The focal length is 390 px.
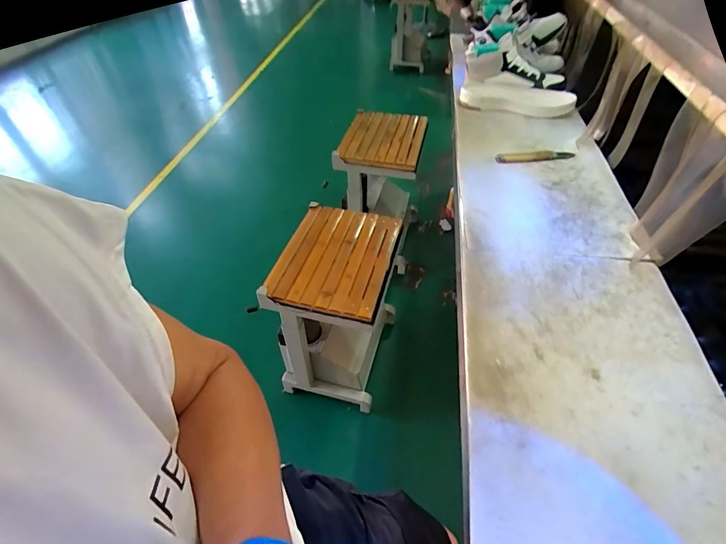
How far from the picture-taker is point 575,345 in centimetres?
51.3

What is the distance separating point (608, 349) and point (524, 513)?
0.246 meters

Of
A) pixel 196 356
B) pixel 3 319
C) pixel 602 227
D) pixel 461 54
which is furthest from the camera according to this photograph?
pixel 461 54

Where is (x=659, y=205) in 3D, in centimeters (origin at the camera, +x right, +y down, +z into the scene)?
(47.5, -10.6, 62.0)

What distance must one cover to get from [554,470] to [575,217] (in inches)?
17.95

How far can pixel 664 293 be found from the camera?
0.555m

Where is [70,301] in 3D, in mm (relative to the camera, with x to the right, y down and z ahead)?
(-168, 17, 222)

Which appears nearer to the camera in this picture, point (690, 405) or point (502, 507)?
point (502, 507)

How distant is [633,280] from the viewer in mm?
583

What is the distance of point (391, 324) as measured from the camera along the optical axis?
1.433 meters

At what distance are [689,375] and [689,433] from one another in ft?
0.249

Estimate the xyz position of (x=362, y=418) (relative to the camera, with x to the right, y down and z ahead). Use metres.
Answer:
(-0.001, 0.463, 1.227)

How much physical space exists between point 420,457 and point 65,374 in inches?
46.15

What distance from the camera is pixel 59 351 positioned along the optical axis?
0.210 meters

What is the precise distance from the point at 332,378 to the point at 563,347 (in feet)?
2.535

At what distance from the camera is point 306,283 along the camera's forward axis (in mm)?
964

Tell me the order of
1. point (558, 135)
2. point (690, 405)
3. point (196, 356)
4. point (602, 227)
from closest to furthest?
point (196, 356)
point (690, 405)
point (602, 227)
point (558, 135)

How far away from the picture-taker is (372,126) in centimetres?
144.2

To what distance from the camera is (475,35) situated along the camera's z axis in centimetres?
116.0

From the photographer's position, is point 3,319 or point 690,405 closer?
point 3,319

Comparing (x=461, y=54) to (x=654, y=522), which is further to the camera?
(x=461, y=54)

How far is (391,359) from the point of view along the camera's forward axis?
1.312 m

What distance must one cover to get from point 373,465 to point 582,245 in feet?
3.086
